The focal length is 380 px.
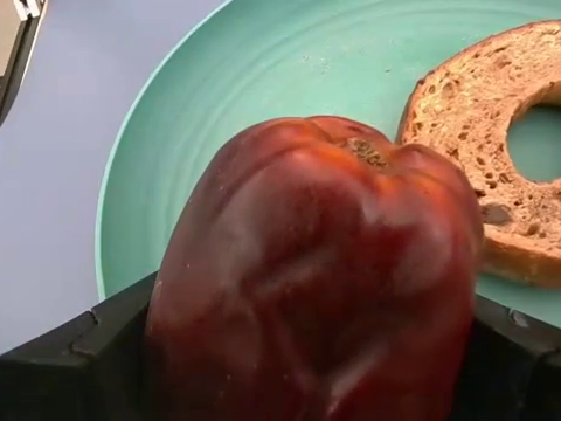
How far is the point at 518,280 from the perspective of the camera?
0.396 feet

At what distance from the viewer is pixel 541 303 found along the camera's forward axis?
12.9 cm

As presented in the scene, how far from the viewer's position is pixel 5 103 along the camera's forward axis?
0.850ft

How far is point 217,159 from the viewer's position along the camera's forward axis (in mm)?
78

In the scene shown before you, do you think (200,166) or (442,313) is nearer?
(442,313)

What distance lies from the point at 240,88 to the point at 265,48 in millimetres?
25

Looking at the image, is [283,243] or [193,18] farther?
[193,18]

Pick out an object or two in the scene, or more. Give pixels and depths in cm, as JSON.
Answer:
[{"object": "dark red fruit", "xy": [321, 269], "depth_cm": 6.3}]

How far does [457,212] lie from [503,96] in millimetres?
93

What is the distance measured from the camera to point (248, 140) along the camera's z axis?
0.246 feet

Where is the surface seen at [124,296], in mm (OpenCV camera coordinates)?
(-34, 18, 78)

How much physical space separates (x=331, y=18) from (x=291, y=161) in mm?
155

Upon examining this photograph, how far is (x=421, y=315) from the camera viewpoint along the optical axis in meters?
0.065

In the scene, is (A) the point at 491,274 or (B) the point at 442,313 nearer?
(B) the point at 442,313

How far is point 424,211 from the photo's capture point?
0.220ft

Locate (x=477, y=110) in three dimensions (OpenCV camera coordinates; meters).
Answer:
(0.070, -0.036, 0.140)

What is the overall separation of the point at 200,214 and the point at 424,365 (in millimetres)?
48

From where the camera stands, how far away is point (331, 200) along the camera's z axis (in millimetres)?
63
